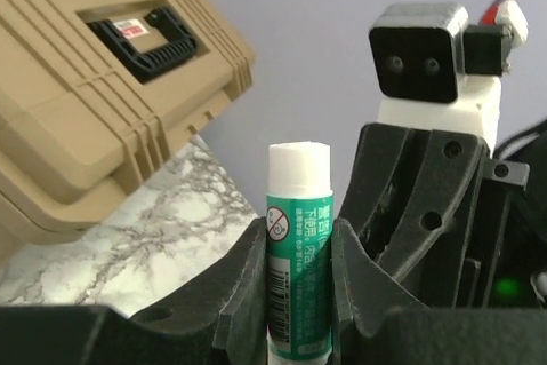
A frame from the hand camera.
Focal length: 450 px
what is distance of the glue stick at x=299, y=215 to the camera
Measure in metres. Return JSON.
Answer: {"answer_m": 0.123}
